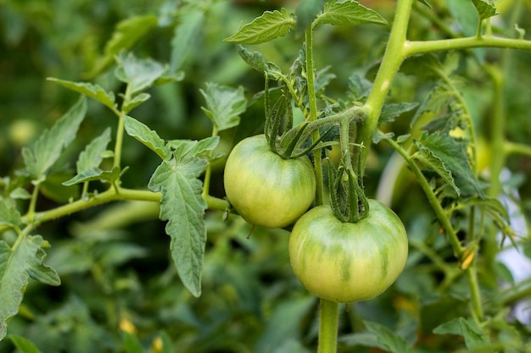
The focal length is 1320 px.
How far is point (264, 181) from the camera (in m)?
0.670
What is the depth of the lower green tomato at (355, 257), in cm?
65.5
